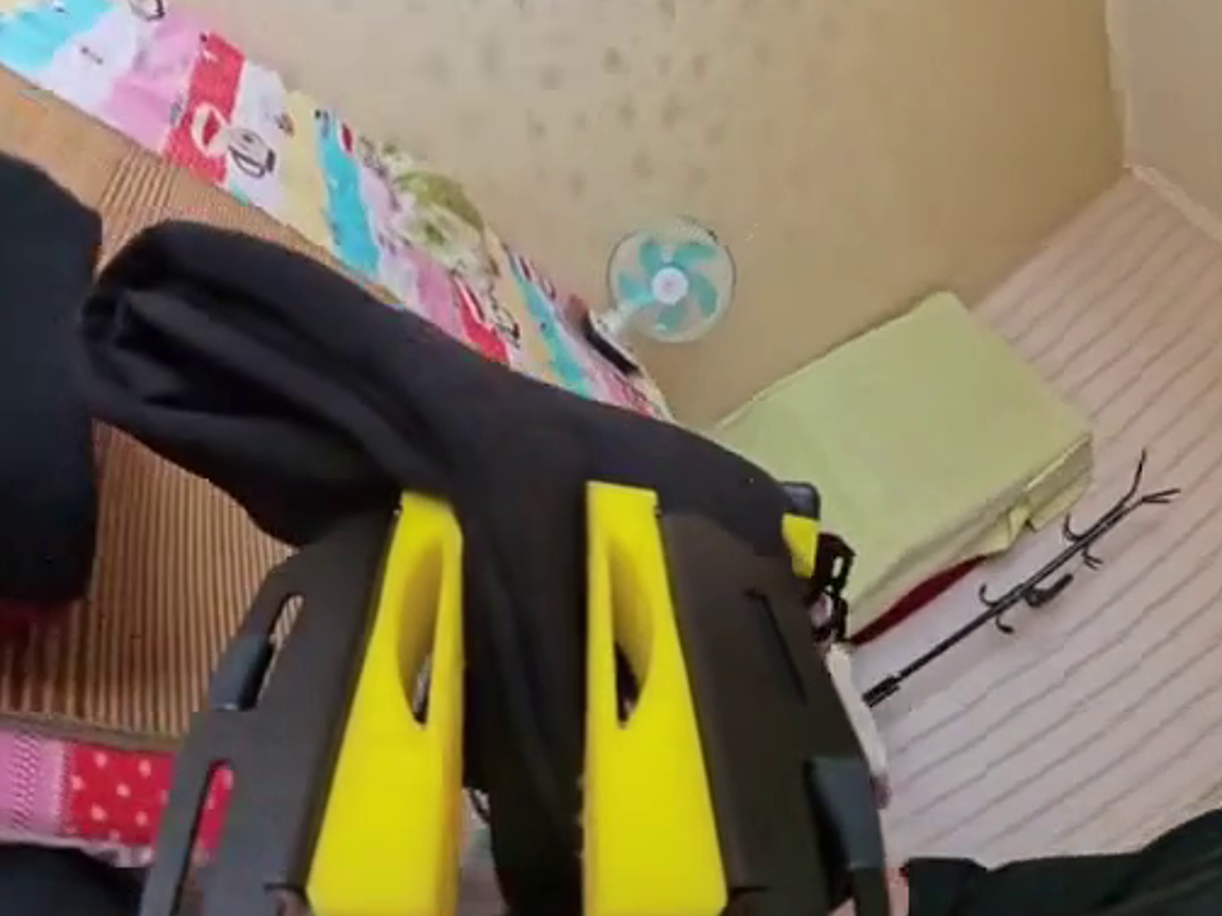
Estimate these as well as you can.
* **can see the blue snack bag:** no
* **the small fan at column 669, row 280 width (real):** 0.39 m
